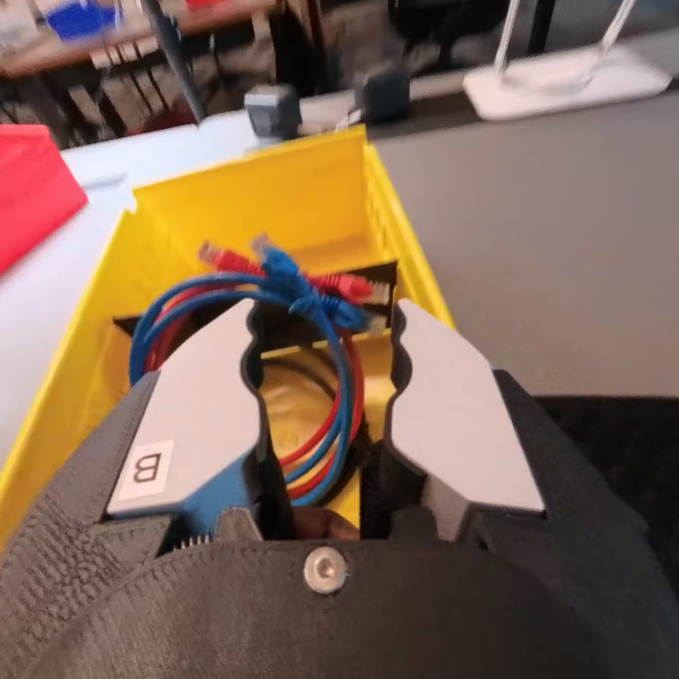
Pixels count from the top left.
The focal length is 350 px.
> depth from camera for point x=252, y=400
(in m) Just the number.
0.082
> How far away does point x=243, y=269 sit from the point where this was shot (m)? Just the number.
0.192
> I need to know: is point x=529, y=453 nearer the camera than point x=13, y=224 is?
yep
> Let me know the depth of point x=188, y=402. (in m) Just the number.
0.081
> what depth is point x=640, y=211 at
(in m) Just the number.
0.329
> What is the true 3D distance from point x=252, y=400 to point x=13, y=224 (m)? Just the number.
0.571
